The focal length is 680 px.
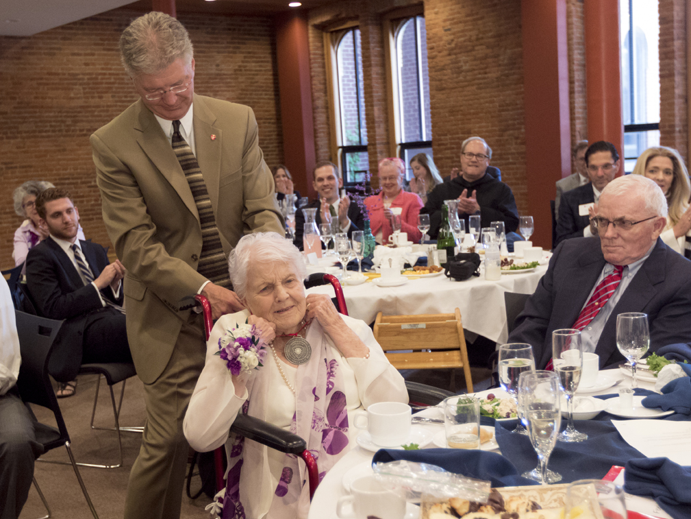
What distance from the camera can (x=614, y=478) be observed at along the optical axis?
130 centimetres

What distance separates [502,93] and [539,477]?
948cm

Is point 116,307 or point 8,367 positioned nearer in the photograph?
point 8,367

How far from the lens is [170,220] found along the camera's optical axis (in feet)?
7.77

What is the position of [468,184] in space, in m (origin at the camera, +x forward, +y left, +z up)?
(6.04, -1.08, 0.67)

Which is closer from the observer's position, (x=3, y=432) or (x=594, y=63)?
(x=3, y=432)

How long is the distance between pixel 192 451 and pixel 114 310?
1030mm

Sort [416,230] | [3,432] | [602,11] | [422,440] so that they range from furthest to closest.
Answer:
[602,11], [416,230], [3,432], [422,440]

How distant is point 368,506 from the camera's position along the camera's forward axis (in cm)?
116

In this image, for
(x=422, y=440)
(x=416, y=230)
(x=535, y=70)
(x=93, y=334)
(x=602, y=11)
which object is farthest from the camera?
(x=535, y=70)

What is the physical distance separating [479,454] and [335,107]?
12.1m

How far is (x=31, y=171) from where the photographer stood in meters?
10.8

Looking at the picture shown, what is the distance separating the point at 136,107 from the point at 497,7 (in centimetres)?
871

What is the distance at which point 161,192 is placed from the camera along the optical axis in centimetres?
234

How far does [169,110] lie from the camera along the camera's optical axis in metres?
2.27

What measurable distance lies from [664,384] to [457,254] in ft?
7.58

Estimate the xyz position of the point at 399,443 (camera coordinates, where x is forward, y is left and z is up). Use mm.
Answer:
(1503, -119, -407)

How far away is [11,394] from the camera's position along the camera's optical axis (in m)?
2.82

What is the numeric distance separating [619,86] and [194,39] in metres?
7.64

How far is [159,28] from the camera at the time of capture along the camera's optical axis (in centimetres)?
212

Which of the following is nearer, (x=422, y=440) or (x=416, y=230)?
(x=422, y=440)

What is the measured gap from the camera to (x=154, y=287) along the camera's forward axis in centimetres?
229

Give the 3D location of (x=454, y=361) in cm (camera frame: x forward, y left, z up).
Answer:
(344, -55, -51)
